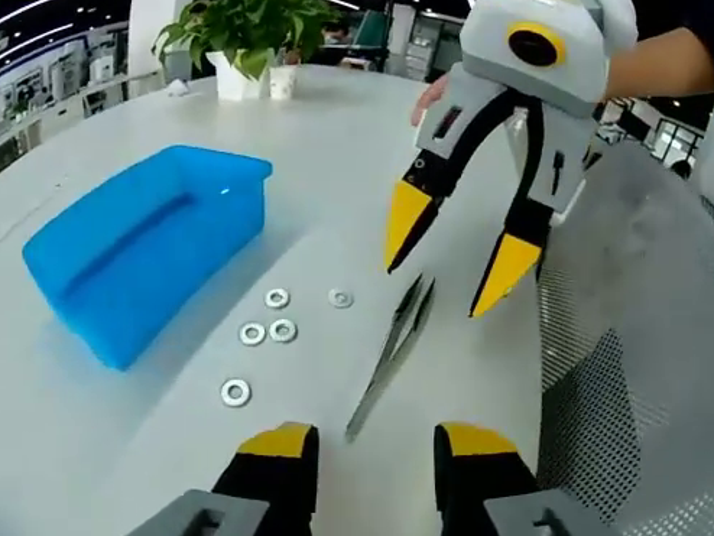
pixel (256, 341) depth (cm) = 15.4
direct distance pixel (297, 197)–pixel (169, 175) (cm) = 12.3
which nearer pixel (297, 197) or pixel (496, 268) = pixel (496, 268)
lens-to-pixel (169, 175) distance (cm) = 22.9
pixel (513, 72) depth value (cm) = 11.5
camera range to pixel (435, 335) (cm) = 17.3
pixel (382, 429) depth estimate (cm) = 12.7
